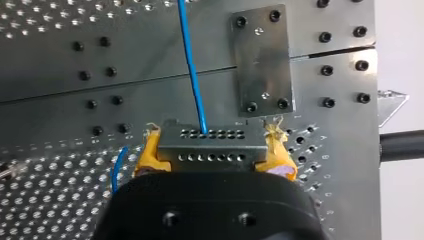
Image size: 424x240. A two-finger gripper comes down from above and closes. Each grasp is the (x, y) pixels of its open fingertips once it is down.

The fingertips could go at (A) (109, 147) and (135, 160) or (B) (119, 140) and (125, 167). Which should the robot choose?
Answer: A

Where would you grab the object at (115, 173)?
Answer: [[116, 183], [123, 143]]

